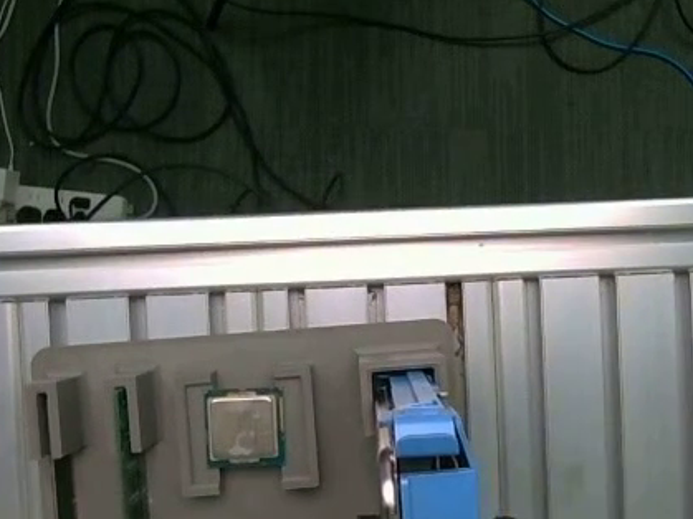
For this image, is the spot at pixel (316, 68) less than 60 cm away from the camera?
Nope
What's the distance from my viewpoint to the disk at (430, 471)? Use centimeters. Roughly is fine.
17 cm or so.
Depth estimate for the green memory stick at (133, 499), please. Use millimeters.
Depth: 305 mm.
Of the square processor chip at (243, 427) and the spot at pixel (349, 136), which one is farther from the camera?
Farther: the spot at pixel (349, 136)
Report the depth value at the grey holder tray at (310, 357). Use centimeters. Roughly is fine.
32 cm or so.
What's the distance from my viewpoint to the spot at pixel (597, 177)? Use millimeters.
1169 mm from the camera.
